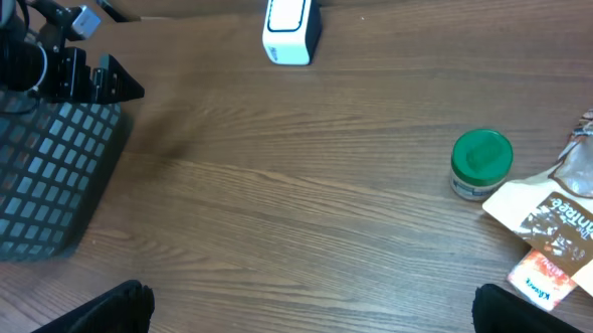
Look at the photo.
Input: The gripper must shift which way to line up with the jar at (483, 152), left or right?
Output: right
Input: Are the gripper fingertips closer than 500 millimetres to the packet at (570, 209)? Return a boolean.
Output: True
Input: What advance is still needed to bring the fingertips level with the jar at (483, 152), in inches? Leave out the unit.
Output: 11.2
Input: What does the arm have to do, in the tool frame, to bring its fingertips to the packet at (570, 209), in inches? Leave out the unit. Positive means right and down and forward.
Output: [10.6, 4.0, 9.1]
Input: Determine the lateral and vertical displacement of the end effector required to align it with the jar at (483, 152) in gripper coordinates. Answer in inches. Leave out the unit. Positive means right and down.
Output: [7.5, 2.2]
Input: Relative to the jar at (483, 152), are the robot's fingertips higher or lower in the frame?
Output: Lower
